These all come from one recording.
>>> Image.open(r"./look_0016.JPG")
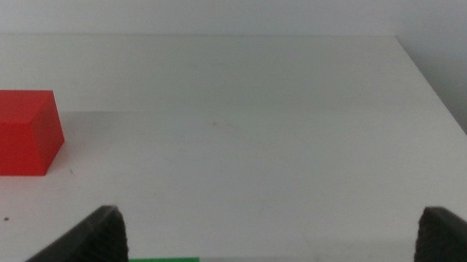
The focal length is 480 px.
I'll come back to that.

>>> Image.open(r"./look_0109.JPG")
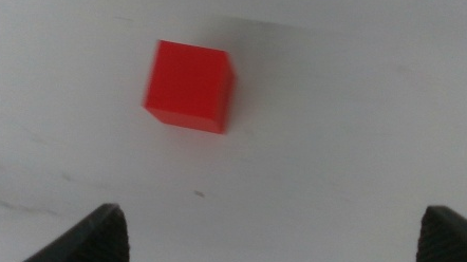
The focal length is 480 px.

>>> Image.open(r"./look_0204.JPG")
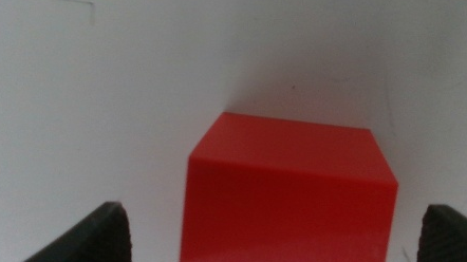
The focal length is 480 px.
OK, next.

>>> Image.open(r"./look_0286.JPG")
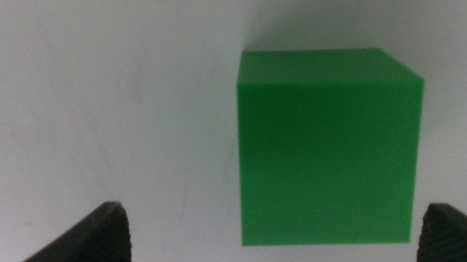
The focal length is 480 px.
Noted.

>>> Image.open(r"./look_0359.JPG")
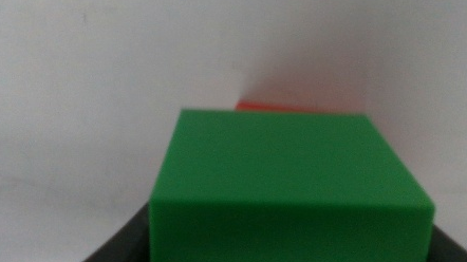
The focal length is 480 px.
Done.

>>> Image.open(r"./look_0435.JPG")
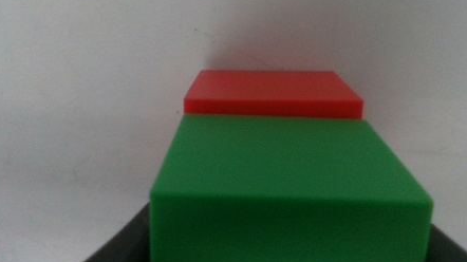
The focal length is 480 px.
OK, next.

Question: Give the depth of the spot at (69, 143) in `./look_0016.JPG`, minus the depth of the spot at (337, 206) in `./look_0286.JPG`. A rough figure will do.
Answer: 29 centimeters

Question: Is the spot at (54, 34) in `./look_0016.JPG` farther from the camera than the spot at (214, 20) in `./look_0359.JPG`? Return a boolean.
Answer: true

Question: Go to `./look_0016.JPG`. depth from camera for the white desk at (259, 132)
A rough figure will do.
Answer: 43 centimeters

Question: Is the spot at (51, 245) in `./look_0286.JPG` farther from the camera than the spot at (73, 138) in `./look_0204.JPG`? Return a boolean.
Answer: false

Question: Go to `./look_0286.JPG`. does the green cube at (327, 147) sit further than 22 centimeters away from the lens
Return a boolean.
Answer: false

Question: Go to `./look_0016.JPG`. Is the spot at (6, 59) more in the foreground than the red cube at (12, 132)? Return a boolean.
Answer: false

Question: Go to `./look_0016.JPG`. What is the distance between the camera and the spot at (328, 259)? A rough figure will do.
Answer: 31 centimeters

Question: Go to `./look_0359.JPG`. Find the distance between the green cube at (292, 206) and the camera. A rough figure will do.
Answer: 9 centimeters

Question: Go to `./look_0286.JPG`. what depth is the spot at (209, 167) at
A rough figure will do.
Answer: 18 centimeters

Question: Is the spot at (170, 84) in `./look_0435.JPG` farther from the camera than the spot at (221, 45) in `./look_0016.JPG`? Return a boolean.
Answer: false

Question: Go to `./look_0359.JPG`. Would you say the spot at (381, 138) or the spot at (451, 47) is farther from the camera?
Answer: the spot at (451, 47)

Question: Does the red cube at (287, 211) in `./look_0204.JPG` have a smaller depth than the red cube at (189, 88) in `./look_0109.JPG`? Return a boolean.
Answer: true

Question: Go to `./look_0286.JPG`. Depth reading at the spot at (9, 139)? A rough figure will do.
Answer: 18 centimeters

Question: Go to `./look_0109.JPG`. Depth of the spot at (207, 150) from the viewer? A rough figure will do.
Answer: 36 centimeters

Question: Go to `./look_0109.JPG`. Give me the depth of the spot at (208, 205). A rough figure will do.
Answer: 35 centimeters

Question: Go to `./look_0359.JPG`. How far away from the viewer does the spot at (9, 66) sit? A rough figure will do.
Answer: 18 centimeters

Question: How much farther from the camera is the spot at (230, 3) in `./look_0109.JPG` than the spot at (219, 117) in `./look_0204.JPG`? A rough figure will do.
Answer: 24 centimeters

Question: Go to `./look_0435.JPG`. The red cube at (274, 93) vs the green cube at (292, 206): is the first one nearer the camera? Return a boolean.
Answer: false

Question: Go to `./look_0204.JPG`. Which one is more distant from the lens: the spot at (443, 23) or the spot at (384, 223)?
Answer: the spot at (443, 23)

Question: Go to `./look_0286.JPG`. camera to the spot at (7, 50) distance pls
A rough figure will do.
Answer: 17 centimeters

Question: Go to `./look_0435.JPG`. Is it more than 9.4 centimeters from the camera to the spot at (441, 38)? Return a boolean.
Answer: true

